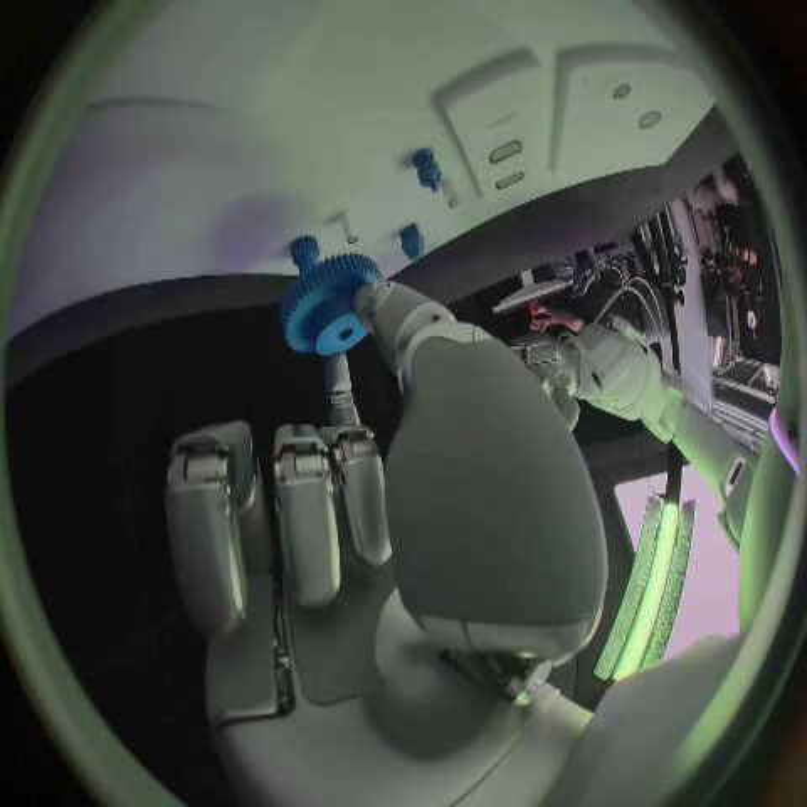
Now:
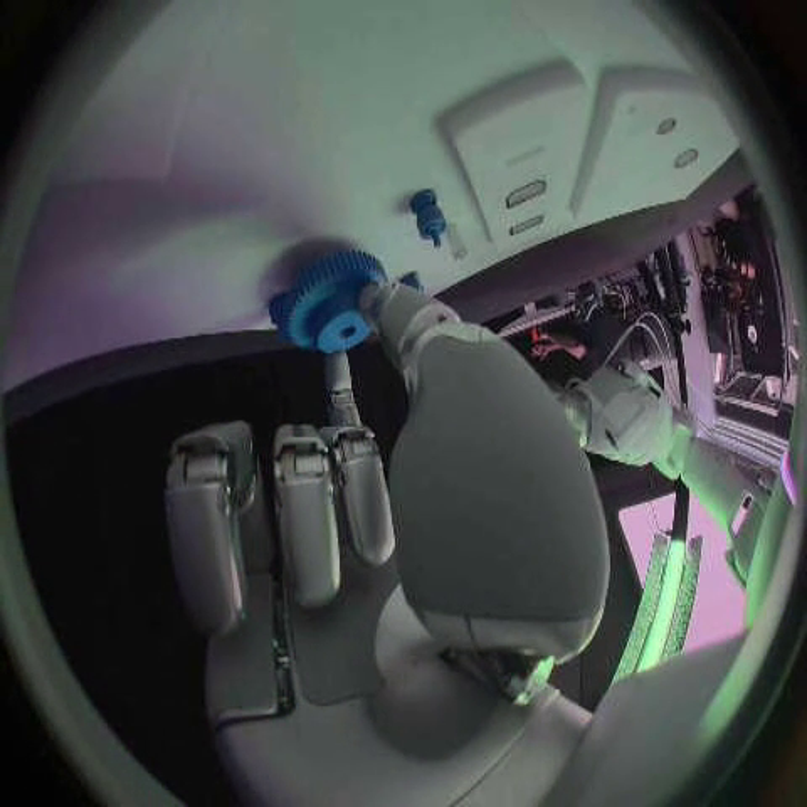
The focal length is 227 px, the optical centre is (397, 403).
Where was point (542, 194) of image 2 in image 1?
[519, 152]
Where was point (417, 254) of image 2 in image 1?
[417, 201]
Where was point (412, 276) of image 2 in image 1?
[412, 227]
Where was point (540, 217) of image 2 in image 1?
[521, 173]
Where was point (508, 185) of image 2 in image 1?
[490, 145]
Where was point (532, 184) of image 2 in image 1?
[509, 143]
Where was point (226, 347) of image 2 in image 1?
[245, 291]
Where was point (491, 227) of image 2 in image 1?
[480, 182]
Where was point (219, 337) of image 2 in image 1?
[242, 278]
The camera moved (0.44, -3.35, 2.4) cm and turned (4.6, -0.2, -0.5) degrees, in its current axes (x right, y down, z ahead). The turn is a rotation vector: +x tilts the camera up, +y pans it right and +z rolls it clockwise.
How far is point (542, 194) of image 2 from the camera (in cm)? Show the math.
In image 1: (519, 152)
Lens distortion: too large to triangulate
Depth ~ 9.1 cm
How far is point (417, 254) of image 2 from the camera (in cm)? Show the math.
In image 1: (417, 201)
Lens distortion: too large to triangulate
Depth ~ 14.7 cm
